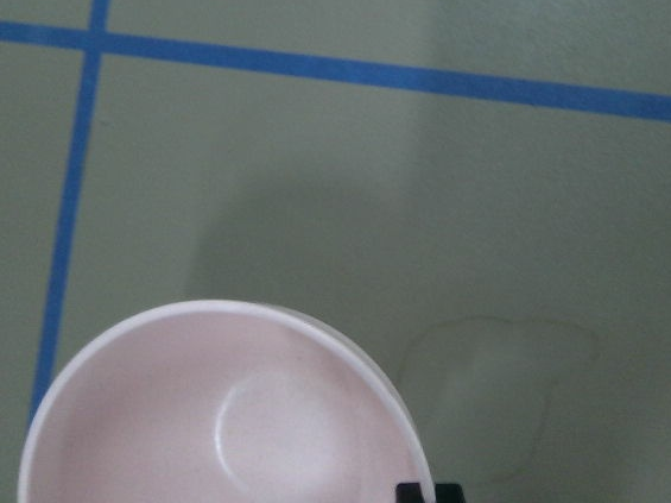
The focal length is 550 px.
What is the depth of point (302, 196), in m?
0.242
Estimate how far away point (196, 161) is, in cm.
25.2
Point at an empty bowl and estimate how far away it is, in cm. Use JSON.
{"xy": [214, 407], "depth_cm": 20.4}
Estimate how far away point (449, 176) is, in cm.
23.0
